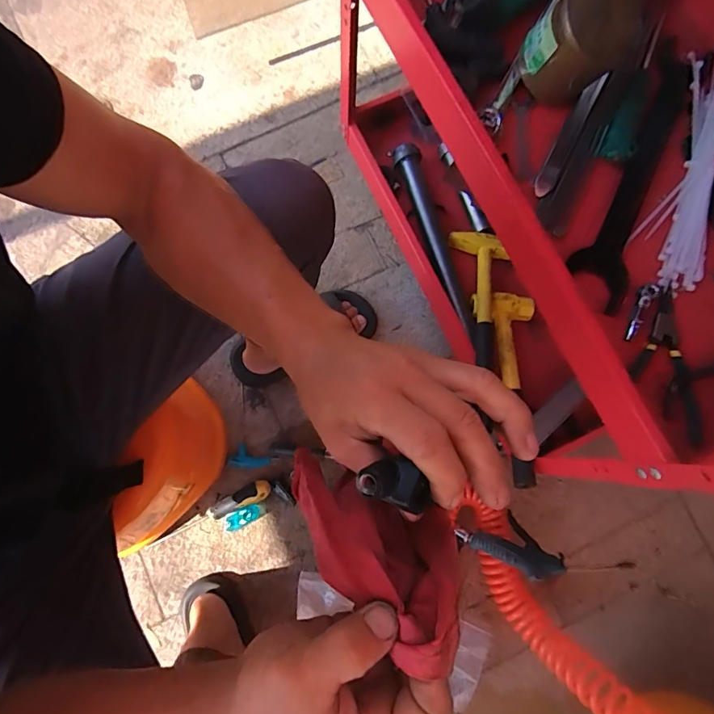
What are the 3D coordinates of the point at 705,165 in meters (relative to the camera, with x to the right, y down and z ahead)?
(0.377, -0.206, 0.526)

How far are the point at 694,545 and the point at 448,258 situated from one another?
637 millimetres

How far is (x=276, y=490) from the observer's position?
0.77m

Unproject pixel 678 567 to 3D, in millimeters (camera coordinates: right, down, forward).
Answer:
(539, 354, 782)

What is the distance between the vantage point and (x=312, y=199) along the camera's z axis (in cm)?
44.4

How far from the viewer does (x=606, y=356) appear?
438 millimetres

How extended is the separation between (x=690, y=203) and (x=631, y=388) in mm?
237

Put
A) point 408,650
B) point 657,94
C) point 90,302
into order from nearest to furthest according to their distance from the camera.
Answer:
point 408,650 < point 90,302 < point 657,94

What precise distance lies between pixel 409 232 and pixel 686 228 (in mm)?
364

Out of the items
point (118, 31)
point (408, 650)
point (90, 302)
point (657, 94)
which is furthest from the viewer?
point (118, 31)

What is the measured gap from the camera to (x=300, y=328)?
0.30m

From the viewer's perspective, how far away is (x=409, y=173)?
2.599ft

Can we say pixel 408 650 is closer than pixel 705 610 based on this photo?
Yes

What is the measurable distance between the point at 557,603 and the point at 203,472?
60.4 centimetres

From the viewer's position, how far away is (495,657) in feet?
2.47

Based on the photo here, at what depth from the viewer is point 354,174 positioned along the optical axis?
88.9 centimetres

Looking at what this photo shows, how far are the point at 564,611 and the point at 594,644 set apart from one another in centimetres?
6.8

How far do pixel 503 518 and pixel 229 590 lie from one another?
0.46 m

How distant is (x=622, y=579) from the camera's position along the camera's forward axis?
0.78 m

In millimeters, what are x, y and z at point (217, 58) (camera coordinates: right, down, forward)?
(-266, -563, 905)

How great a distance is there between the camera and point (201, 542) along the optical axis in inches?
29.59

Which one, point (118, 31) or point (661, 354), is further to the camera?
point (118, 31)

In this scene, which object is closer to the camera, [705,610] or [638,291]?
[638,291]
